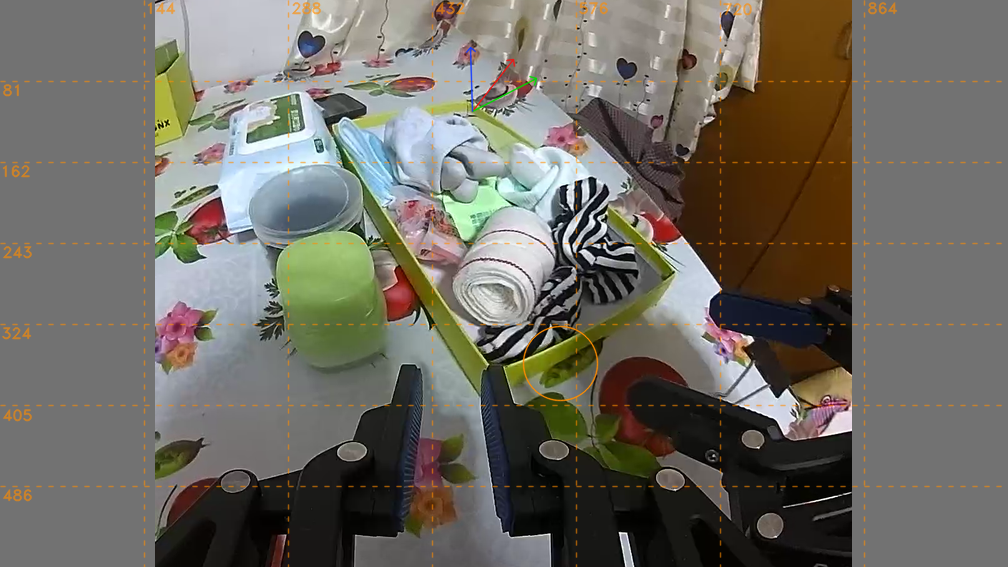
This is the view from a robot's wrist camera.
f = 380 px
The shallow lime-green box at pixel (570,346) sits 0.207 metres from the camera.
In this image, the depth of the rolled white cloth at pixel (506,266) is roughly 0.192 metres.
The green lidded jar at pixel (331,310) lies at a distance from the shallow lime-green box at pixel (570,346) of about 0.125 metres.
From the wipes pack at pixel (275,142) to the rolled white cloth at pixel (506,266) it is 0.194 metres.
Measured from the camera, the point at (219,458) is 0.142 metres away.
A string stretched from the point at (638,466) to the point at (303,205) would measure 0.242 metres.
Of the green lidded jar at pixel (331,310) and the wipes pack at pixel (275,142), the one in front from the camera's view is the green lidded jar.
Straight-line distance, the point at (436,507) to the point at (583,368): 0.116 metres.
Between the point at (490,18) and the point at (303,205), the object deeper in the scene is the point at (490,18).
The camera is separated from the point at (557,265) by 0.243 metres.
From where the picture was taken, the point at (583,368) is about 0.224 metres away.
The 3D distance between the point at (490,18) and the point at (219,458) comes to 0.726 metres.
